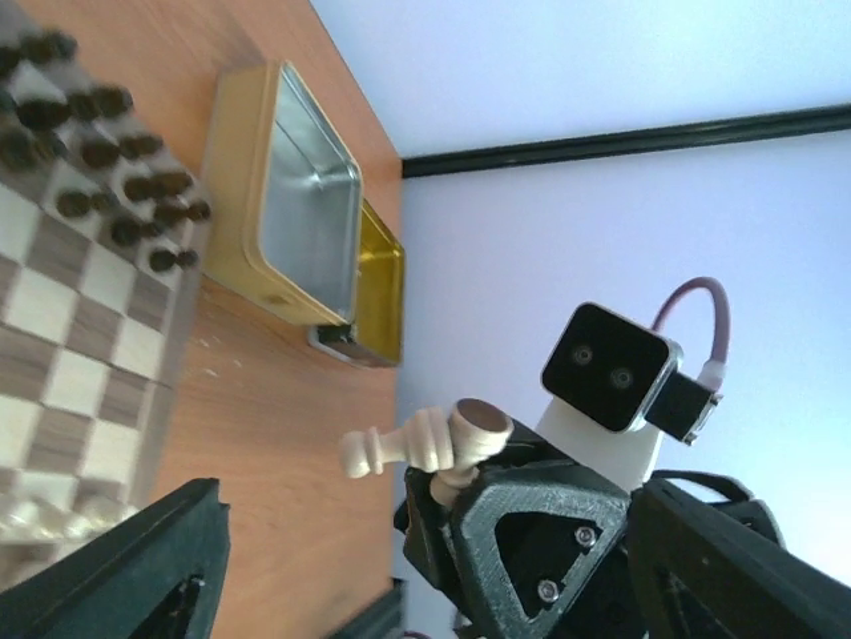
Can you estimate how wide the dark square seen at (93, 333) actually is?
2.3 cm
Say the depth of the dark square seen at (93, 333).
27.0 cm
